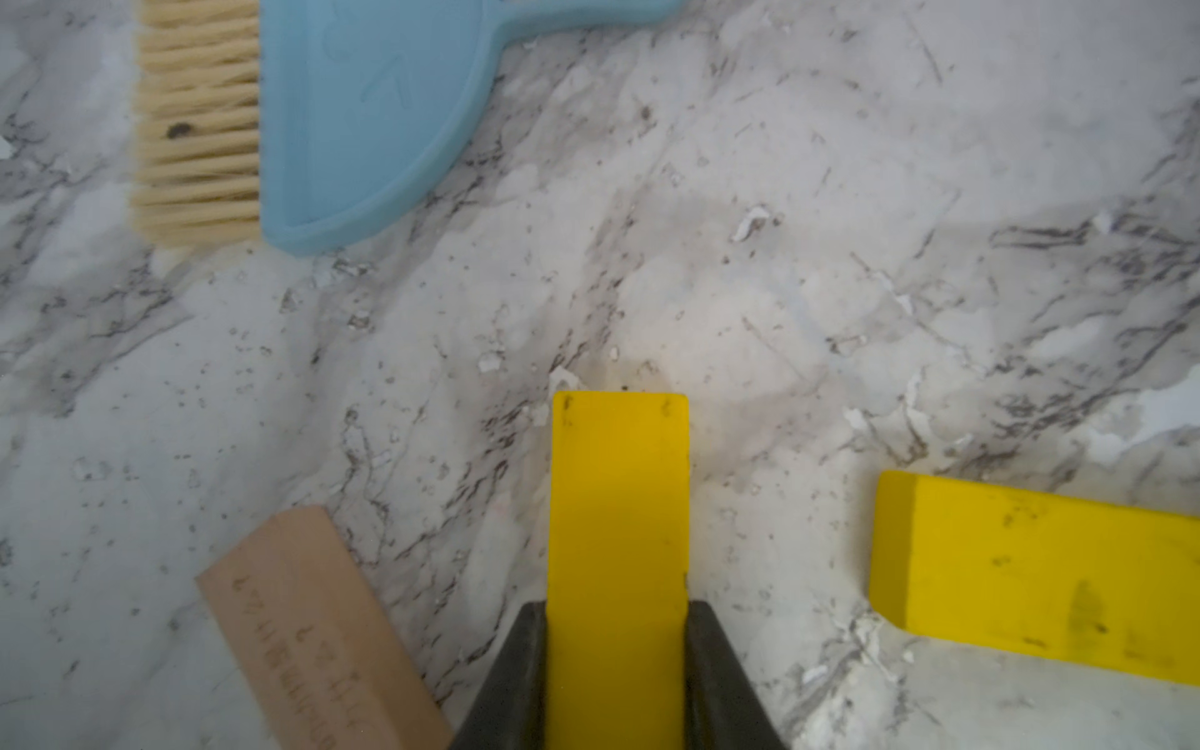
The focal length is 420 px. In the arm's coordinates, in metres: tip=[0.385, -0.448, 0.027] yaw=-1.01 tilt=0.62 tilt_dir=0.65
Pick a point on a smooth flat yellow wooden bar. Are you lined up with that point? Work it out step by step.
Smooth flat yellow wooden bar: pixel (617, 500)
Spot straight below the gripper: (606, 620)
Gap right in the image ≈ 0.003 m
Gap up in the image ≈ 0.026 m
Image right, in the arm's axes = (cos(yaw), sin(yaw)) = (cos(-1.01), sin(-1.01)) = (0.532, -0.847)
Image up, in the arm's axes = (-sin(yaw), cos(yaw)) = (0.847, 0.532)
Move = gap right × image right + gap up × image up = 0.003 × (0.532, -0.847) + 0.026 × (0.847, 0.532) = (0.024, 0.011) m
Goal = tip + move = (0.385, -0.448) + (0.024, 0.011) = (0.409, -0.437) m
Length of the move = √(0.024² + 0.011²) = 0.026 m
Lined up (within 0.02 m)? 0.026 ≥ 0.02, so no
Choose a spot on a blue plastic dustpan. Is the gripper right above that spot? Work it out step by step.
Blue plastic dustpan: pixel (377, 118)
Spot straight below the gripper: (606, 620)
Gap right in the image ≈ -0.062 m
Gap up in the image ≈ 0.120 m
Image right, in the arm's axes = (cos(yaw), sin(yaw)) = (cos(-1.01), sin(-1.01)) = (0.532, -0.847)
Image up, in the arm's axes = (-sin(yaw), cos(yaw)) = (0.847, 0.532)
Move = gap right × image right + gap up × image up = -0.062 × (0.532, -0.847) + 0.120 × (0.847, 0.532) = (0.069, 0.116) m
Goal = tip + move = (0.385, -0.448) + (0.069, 0.116) = (0.454, -0.332) m
Length of the move = √(0.069² + 0.116²) = 0.135 m
Lined up (within 0.02 m)? 0.135 ≥ 0.02, so no
